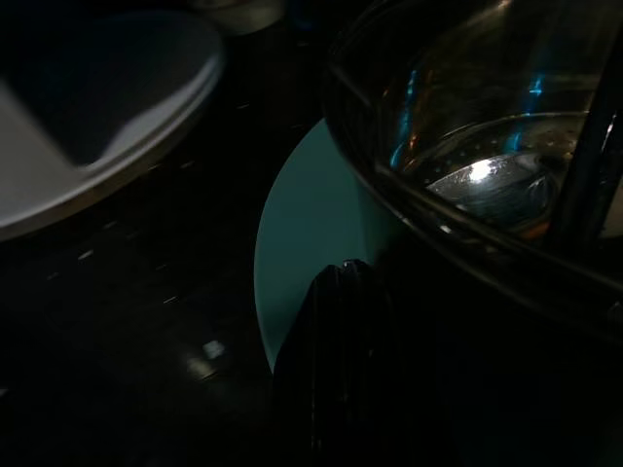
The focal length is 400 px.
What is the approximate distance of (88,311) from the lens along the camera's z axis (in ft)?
0.539

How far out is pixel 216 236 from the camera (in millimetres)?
179

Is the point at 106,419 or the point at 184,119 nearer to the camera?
the point at 106,419

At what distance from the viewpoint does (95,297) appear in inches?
6.65

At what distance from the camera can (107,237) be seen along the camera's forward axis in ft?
0.634

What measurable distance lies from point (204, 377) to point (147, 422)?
0.86 inches

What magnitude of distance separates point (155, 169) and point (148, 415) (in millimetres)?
139

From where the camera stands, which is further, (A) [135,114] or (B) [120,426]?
(A) [135,114]

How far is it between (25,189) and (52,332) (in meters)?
0.068

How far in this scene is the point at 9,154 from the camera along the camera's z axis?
0.552 feet

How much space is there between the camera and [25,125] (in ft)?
0.540

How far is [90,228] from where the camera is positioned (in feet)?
0.656

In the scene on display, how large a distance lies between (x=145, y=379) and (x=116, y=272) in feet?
0.196

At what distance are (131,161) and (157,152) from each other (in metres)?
0.016

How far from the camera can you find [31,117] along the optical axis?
167 millimetres

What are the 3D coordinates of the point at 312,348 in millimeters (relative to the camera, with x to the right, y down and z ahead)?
(-1, 21, 72)

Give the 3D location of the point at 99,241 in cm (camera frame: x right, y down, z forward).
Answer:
(-10.6, 0.5, 19.2)

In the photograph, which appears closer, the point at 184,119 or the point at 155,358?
the point at 155,358

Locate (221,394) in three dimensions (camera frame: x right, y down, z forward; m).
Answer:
(-0.031, 0.053, 0.128)

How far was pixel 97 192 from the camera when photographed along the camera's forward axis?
202mm
